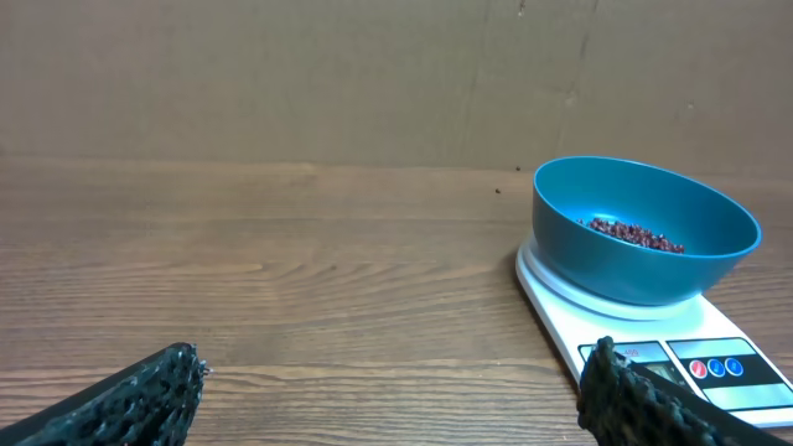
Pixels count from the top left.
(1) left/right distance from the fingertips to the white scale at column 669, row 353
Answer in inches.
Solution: Right 7.9 in
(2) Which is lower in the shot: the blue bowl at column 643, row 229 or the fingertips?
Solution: The fingertips
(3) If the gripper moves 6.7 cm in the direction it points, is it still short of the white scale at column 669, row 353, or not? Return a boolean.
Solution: True
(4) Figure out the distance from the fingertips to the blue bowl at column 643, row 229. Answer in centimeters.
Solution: 38.5 cm
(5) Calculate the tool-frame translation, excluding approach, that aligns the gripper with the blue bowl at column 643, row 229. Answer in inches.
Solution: Right 9.5 in, down 4.2 in
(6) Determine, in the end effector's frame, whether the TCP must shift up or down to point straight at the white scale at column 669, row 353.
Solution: Down
